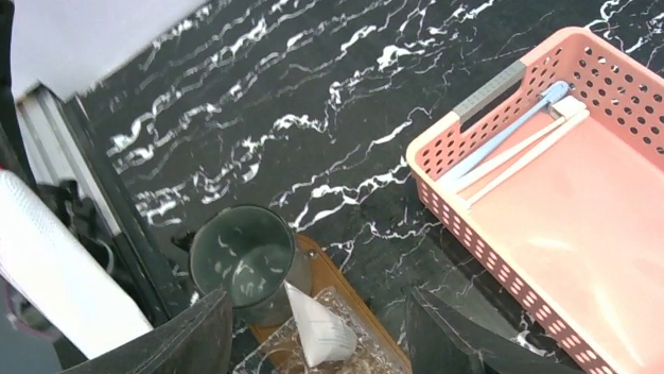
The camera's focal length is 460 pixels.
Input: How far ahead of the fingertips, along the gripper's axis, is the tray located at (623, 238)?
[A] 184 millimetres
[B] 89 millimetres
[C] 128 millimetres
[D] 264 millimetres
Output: [A]
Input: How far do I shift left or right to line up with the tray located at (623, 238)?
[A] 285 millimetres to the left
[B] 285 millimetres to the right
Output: [B]
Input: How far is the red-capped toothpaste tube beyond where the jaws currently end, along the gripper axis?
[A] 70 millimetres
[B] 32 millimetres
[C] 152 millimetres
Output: [B]
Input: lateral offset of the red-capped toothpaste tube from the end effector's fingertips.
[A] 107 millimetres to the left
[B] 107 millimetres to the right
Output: [A]
